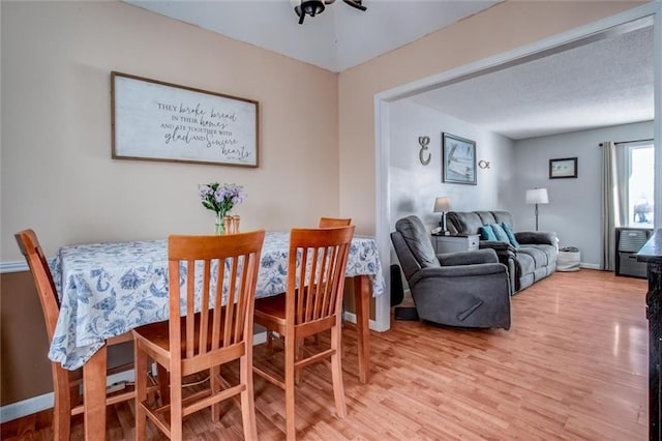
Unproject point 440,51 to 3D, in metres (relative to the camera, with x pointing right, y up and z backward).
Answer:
(0.79, 1.23, -2.45)

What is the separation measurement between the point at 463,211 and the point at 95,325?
4880 mm

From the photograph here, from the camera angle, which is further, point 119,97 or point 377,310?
point 377,310

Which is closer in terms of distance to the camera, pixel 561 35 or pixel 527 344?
pixel 561 35

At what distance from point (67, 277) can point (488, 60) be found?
2.51 m

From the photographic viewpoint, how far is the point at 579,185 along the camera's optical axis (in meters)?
5.79

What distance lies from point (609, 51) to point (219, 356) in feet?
12.6

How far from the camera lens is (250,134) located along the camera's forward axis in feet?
8.60

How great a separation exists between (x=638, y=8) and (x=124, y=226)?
9.93 ft

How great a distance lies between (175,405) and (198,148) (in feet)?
5.51

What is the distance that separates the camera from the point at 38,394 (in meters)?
1.85

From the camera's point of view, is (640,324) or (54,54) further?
(640,324)

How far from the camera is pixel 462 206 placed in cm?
515

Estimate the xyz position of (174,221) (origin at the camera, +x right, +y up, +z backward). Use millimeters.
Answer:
(-1067, -4, -2291)

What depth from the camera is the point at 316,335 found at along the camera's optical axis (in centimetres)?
279

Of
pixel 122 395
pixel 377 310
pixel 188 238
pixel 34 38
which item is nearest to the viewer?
pixel 188 238

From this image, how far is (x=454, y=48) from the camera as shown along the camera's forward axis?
2.36 meters

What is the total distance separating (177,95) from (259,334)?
1.87m

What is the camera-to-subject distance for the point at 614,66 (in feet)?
10.5

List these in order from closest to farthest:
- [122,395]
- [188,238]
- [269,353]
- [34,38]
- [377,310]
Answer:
[188,238], [122,395], [34,38], [269,353], [377,310]

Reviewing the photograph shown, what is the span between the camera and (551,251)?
16.5 feet

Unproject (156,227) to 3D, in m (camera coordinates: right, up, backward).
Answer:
(-1.15, -0.04, -2.22)

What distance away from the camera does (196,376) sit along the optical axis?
2.16 m
